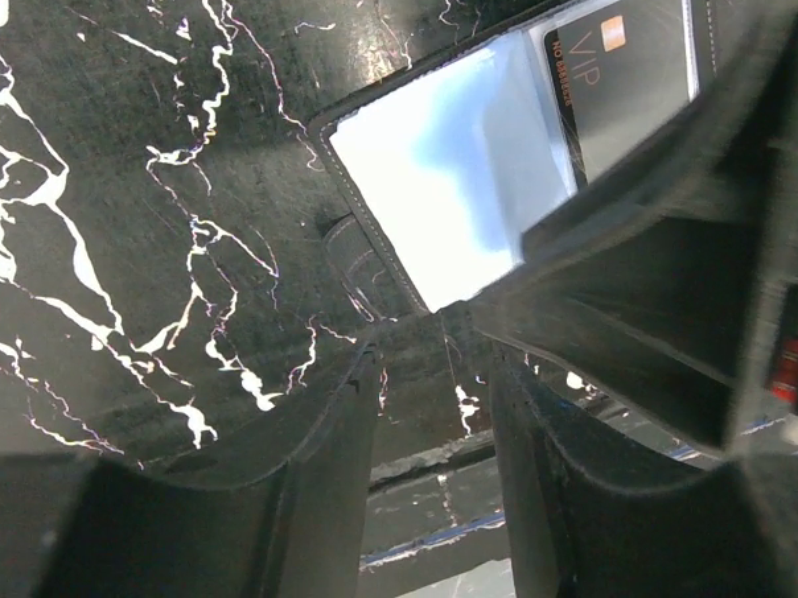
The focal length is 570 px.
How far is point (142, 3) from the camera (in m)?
0.171
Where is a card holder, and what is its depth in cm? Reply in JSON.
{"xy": [460, 148], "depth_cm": 21.7}
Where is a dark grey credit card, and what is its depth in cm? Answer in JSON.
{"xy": [616, 53], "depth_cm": 21.9}
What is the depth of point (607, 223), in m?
0.128
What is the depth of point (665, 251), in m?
0.128
